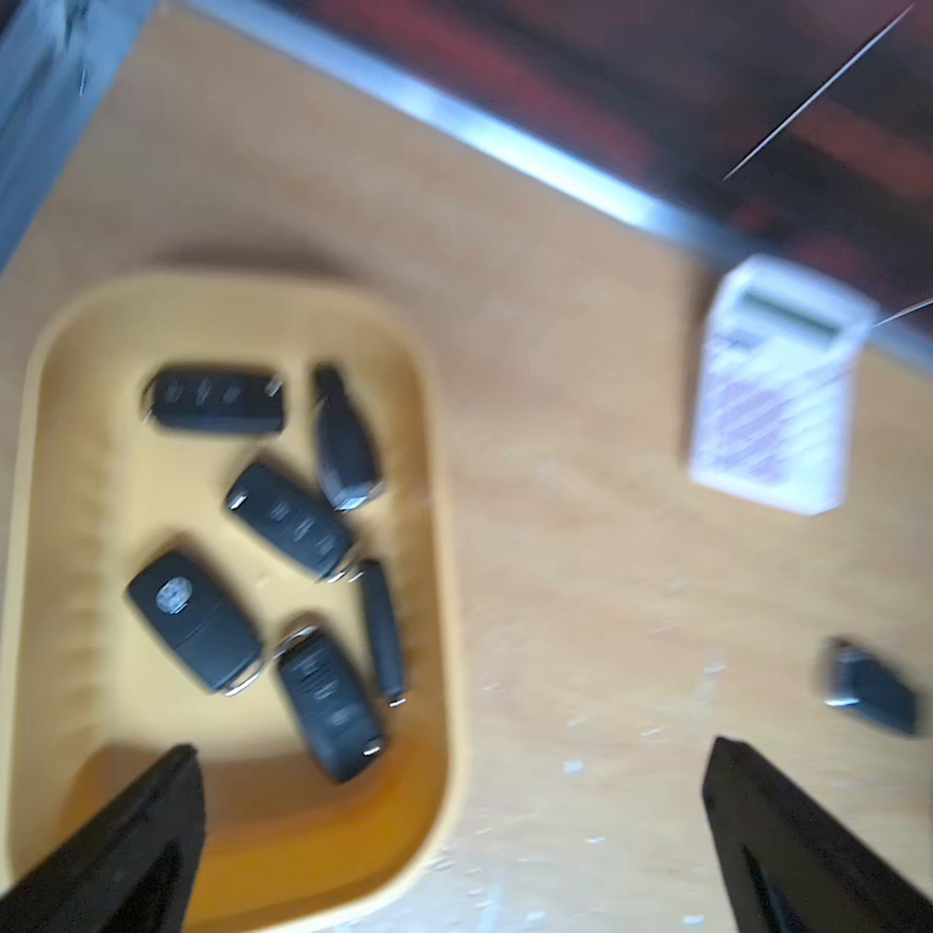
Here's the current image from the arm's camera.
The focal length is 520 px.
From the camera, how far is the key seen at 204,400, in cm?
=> 27.4cm.
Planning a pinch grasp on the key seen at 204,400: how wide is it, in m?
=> Probably around 0.033m.
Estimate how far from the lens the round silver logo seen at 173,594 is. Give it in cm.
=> Close to 24.7cm.
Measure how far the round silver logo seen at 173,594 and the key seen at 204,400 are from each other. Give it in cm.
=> Close to 9.4cm.
